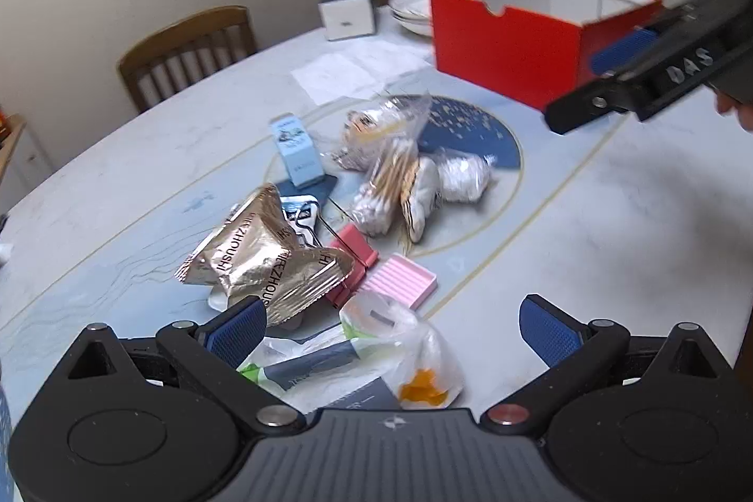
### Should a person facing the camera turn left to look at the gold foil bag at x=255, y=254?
no

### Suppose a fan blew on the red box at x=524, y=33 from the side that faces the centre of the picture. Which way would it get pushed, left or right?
right

